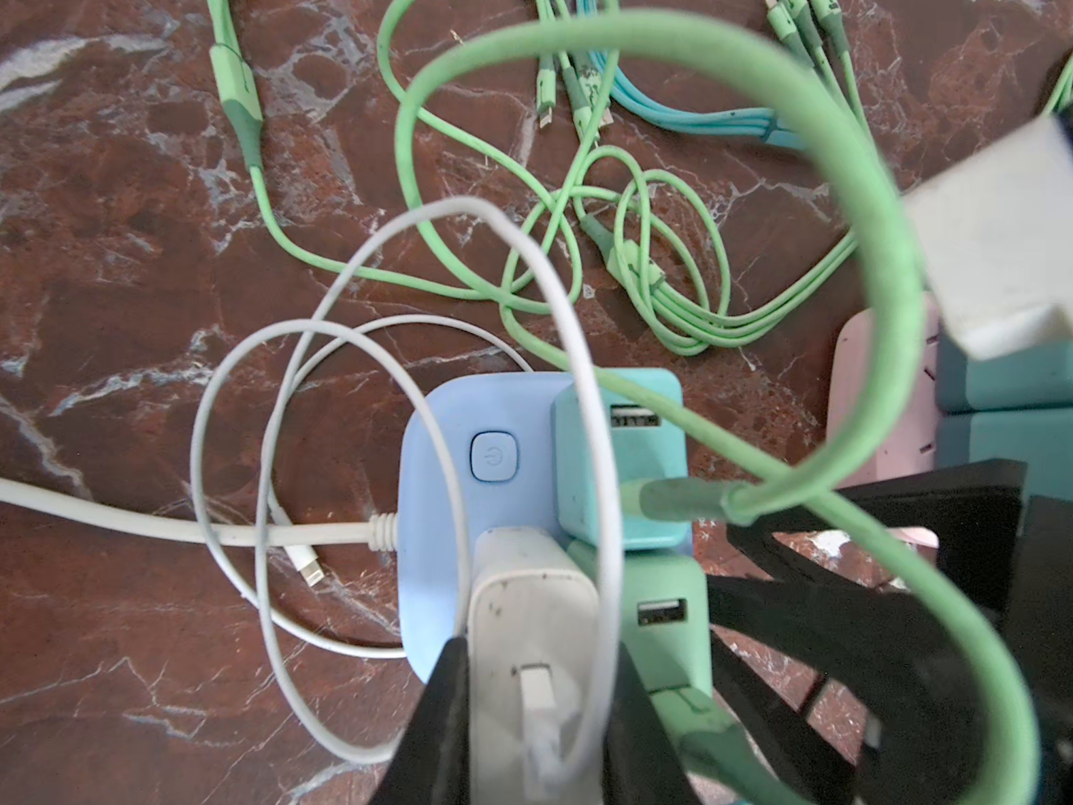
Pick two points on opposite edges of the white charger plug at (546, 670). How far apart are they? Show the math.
Actual span: about 2.0 cm
Opposite edges: (469, 672), (590, 670)
Span in pixels = sqrt((590 - 469)^2 + (672 - 670)^2) = 121 px
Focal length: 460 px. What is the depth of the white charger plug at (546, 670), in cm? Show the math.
Depth = focal length * actual span / span in pixels = 460 * 2.0 / 121 = 7.6 cm
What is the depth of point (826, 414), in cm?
21.0
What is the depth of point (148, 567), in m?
0.157
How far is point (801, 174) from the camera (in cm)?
22.0
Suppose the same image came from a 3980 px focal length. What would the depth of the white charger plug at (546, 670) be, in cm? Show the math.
Depth = focal length * actual span / span in pixels = 3980 * 2.0 / 121 = 65.8 cm
